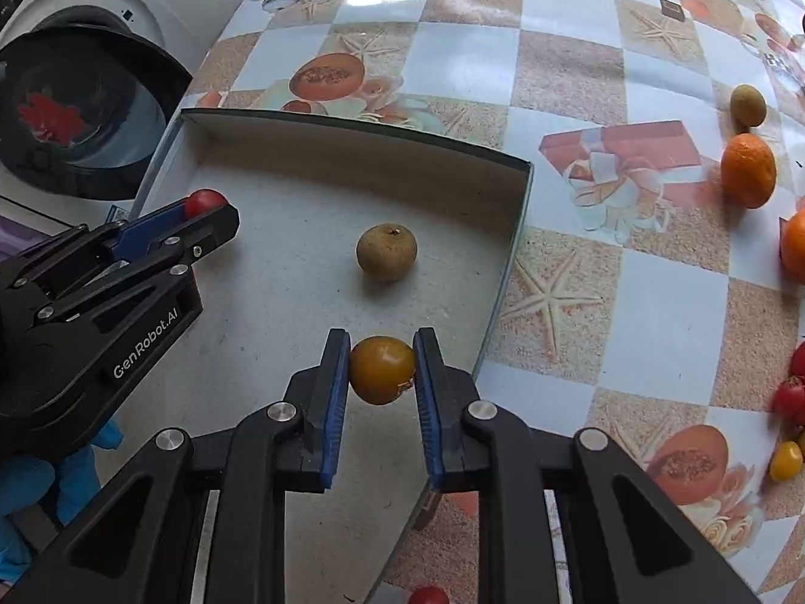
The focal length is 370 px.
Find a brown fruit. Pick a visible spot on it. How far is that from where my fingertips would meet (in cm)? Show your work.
Where the fingertips would meet: pixel (382, 350), depth ≈ 12.9 cm
Brown fruit: pixel (386, 250), depth ≈ 15.1 cm
Forward = object depth - fingertip depth = 15.1 - 12.9 = 2.2 cm
Right of the fingertips ≈ 0.2 cm
Down from the fingertips ≈ -3.5 cm
Straight-line distance = √(forward² + right² + down²) = √(2.2² + 0.2² + (-3.5)²) = 4.1 cm
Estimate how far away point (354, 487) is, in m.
0.146
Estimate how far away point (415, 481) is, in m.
0.140
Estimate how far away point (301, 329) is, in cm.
17.3
